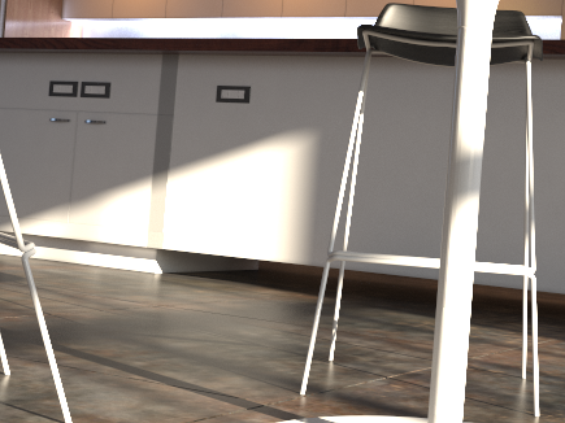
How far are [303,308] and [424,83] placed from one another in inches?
37.9

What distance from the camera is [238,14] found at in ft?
25.7

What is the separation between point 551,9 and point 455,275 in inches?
209

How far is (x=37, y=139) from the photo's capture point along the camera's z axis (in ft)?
16.9

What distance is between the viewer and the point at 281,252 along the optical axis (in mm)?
4470

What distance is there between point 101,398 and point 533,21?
5.47m

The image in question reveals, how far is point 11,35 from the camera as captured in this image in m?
8.27

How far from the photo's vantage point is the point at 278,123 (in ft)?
14.7

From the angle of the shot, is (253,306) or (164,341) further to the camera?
(253,306)

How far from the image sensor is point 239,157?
181 inches

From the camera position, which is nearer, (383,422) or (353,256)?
(383,422)

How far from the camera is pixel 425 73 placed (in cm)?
416

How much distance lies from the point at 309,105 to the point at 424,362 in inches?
73.2

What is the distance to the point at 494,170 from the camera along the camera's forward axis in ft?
13.2

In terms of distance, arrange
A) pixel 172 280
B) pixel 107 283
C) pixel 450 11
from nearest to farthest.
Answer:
pixel 450 11 → pixel 107 283 → pixel 172 280

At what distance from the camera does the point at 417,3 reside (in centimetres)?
712

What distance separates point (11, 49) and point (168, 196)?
1.04m

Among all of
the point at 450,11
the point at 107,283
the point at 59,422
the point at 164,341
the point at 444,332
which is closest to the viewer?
the point at 444,332

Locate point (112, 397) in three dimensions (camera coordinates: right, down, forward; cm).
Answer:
(-29, 32, 205)

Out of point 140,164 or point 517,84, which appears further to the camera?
point 140,164

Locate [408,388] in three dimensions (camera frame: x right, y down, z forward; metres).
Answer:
(0.26, 0.36, 2.35)

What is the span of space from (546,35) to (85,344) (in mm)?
4916

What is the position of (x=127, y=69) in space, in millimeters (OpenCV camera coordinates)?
(-651, -602, 4897)
